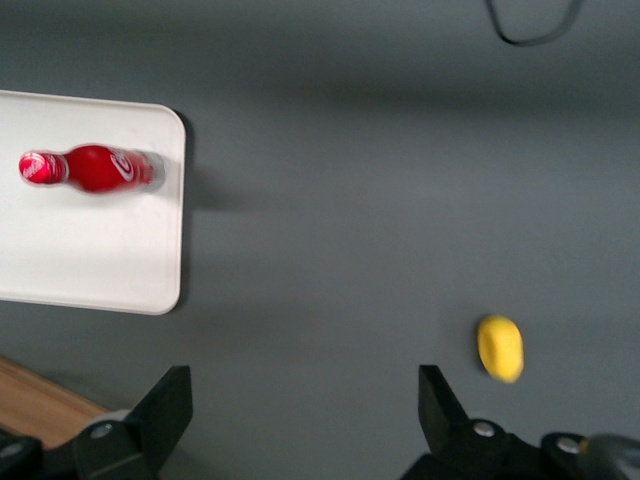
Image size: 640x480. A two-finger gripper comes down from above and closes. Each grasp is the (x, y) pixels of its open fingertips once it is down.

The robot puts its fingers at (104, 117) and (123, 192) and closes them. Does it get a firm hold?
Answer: No

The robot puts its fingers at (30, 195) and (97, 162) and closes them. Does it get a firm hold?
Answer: Yes

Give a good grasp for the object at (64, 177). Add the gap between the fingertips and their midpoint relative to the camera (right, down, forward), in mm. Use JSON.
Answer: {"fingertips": [[71, 141], [74, 198]], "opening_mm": 50, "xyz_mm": [-224, -63, 341]}

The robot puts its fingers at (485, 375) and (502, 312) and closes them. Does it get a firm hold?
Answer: Yes

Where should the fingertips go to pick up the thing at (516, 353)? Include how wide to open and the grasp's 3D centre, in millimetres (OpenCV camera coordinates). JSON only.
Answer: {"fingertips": [[470, 361], [523, 327]], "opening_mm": 82, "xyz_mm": [226, 136, 502]}

